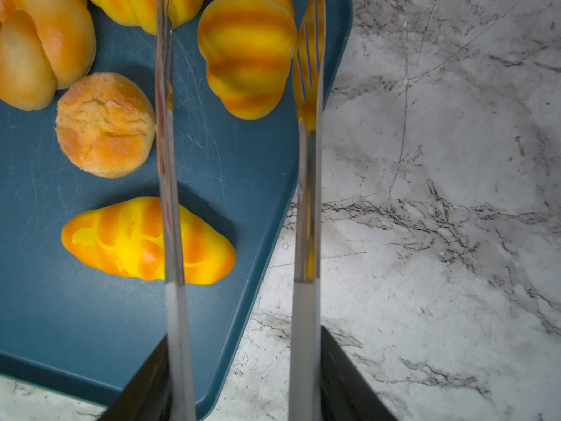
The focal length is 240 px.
If I wanted my jaws lined up with the croissant at x=112, y=237, how far would I slide sideways in centimeters?
9.3 centimetres left.
If I want the fingers aimed exactly at the round bun at x=105, y=113, how do I shift them without going forward in centimeters?
9.3 centimetres left / 6.9 centimetres up.
How far does the hand need to go straight ahead to be even with the round bun at x=105, y=113 in centimeters?
10.2 centimetres.
depth from camera for the blue tray at x=15, y=309
In centimeters, please.
21.0 centimetres.
What lateral correction lines the TCP up with the blue tray at x=15, y=309 in centimeters?
20.3 centimetres left.
Approach-axis distance from fingertips to the croissant at x=112, y=237, please. In centimeters, please.
7.6 centimetres.
